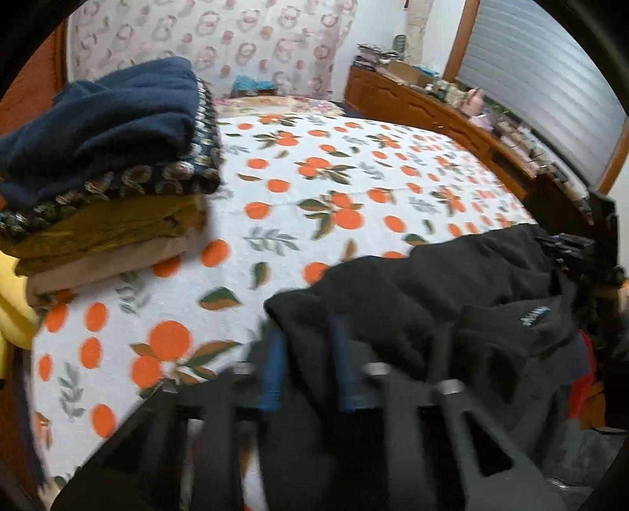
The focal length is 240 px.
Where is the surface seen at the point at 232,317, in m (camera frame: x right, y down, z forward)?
(-0.040, 0.027, 0.119)

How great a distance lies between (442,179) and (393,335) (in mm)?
247

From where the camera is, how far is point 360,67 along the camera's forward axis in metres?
1.497

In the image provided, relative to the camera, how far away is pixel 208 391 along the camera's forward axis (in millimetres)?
67

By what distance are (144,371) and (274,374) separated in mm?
70

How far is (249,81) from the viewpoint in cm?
137.2

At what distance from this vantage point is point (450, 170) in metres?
0.291

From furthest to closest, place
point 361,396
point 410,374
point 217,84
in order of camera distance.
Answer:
1. point 217,84
2. point 410,374
3. point 361,396

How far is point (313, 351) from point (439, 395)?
0.190ft

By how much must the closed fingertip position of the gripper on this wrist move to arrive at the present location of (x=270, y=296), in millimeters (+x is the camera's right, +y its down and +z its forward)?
(-21, -18, 0)

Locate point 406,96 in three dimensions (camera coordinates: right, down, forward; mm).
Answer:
(641, -1112, 1238)

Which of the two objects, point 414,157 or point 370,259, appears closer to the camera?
point 370,259

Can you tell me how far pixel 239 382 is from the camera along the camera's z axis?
0.237ft

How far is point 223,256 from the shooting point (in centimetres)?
14.0

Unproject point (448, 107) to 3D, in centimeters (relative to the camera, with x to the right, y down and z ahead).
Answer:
(86.9, -98.4, 109.7)

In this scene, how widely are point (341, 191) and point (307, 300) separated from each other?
120 millimetres

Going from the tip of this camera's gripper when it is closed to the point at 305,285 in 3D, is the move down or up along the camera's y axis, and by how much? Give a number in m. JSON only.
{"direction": "up", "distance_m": 0.023}

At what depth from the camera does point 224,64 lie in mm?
1220

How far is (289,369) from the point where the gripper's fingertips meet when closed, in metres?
0.033

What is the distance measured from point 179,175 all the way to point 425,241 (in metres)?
0.182

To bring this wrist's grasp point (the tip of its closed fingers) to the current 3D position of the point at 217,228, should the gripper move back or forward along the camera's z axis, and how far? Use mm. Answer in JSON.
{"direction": "forward", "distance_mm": 21}

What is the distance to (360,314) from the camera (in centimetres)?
11.5

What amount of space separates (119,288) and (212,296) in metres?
0.061

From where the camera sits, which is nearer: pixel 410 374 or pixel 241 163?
pixel 410 374

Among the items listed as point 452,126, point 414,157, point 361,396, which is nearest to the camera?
point 361,396

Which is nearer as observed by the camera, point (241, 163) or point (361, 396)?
point (361, 396)

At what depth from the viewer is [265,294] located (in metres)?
0.131
